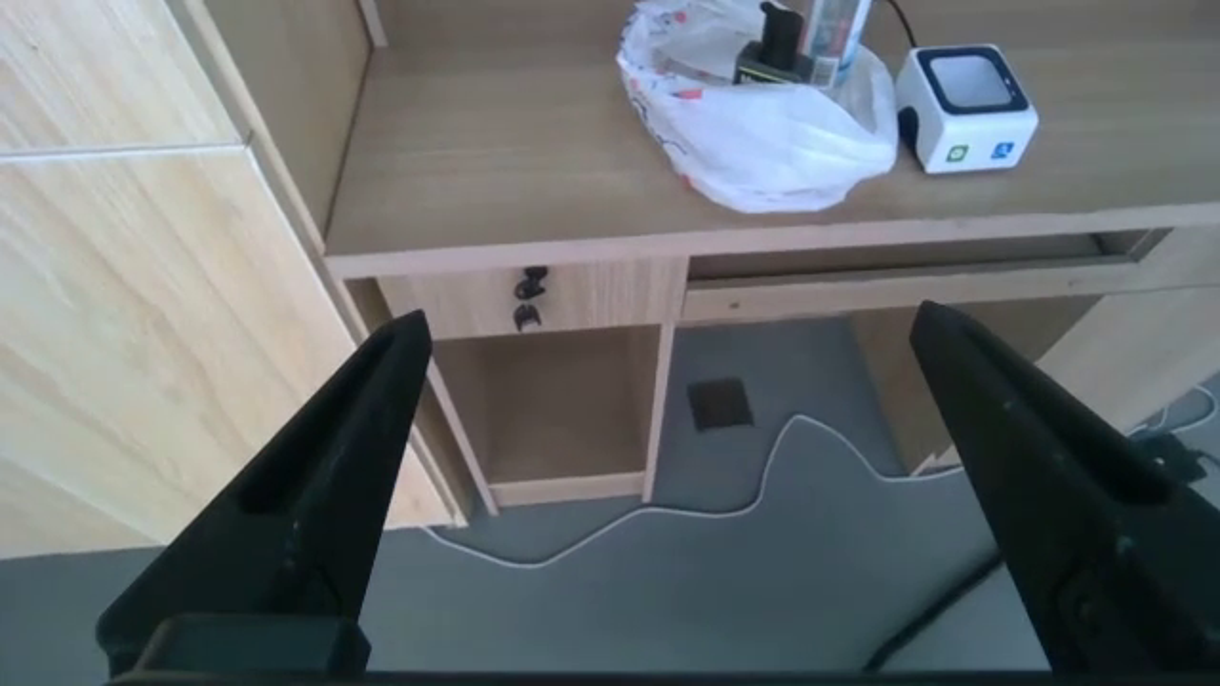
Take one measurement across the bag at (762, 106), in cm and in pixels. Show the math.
Physical span ~ 24.9 cm
Edge pixels: (635, 106), (894, 106)
Span in pixels = 894 - 635 = 259 px
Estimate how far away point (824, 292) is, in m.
0.665
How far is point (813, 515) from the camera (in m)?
1.131
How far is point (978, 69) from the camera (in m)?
0.603
